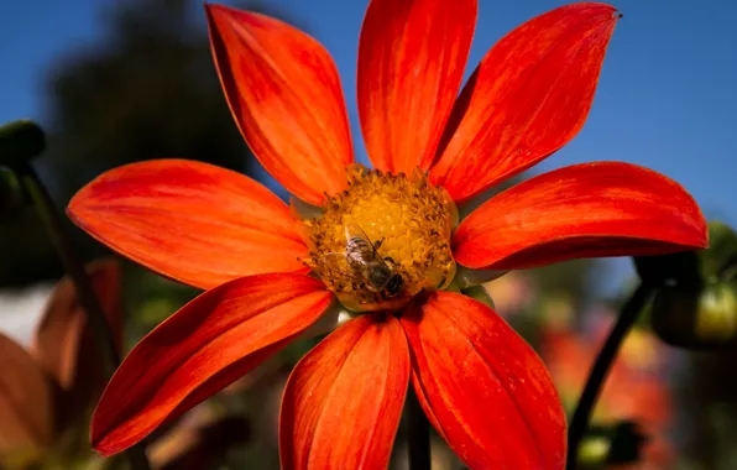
- For this image, determine the depth of the yellow disc floret. In cm, please.
- Roughly 25.8 centimetres.
- Could you estimate how far the bee wing at x=339, y=266 is from the camera in cm?
- Roughly 25.0 centimetres.
- How far is the bee wing at x=339, y=266 away from the orange petal at x=581, y=219 in cm?
- Roughly 4.9 centimetres.
- I'm wondering how far the yellow disc floret at x=383, y=239 is from the bee at x=366, y=264. In cm, please.
- Roughly 1.7 centimetres.
